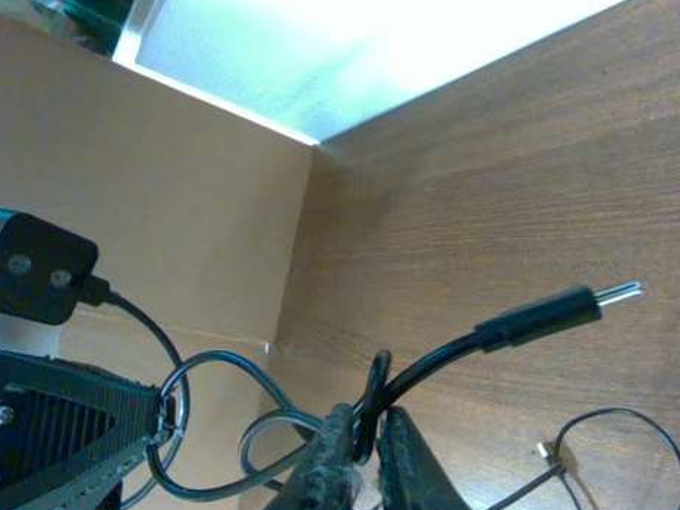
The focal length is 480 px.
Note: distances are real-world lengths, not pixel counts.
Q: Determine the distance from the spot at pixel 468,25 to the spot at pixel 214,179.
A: ~51.1 centimeters
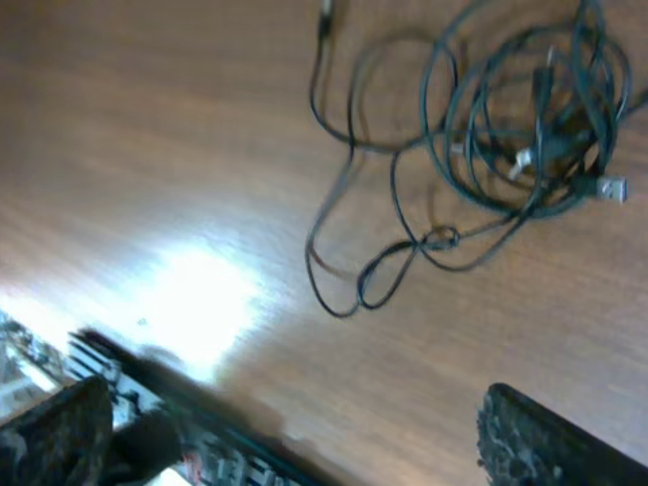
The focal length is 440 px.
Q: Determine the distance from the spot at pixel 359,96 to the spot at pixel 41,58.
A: ~43.7 centimeters
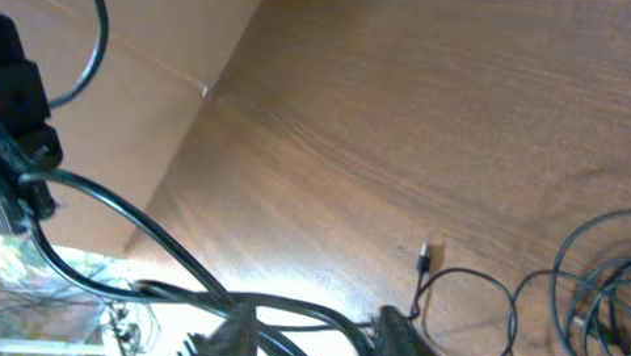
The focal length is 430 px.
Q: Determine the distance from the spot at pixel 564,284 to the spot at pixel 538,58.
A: ~22.5 centimeters
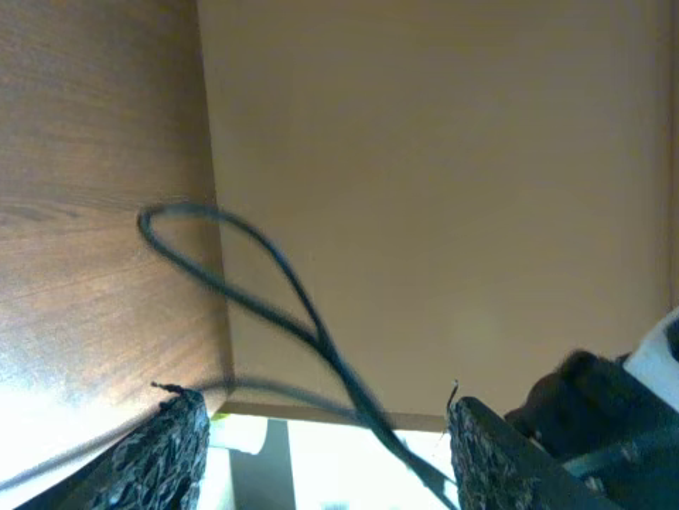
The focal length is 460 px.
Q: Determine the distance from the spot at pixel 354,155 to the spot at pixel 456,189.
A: ~18.5 centimeters
